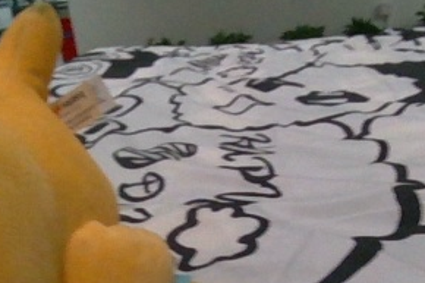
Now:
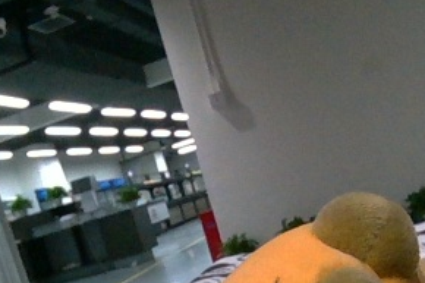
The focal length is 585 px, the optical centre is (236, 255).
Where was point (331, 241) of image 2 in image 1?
moved
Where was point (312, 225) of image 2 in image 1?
moved
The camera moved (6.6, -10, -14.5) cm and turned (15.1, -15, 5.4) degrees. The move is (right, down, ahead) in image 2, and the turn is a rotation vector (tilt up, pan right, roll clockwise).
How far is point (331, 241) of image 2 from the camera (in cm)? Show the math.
Match in image 1: it moved, so can't triangulate
Depth by eye ≈ 12.2 cm
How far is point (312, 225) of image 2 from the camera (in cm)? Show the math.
Match in image 1: it moved, so can't triangulate
Depth by eye ≈ 13.1 cm
